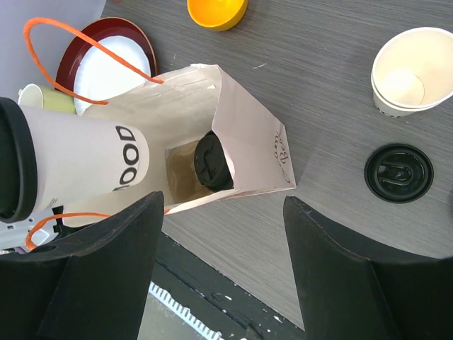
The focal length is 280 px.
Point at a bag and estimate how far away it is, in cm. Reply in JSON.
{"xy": [197, 100], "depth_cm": 32.1}
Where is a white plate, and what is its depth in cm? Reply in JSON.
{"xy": [102, 79], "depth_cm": 61.5}
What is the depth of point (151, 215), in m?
0.13
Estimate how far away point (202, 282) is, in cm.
53.2
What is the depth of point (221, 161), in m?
0.36
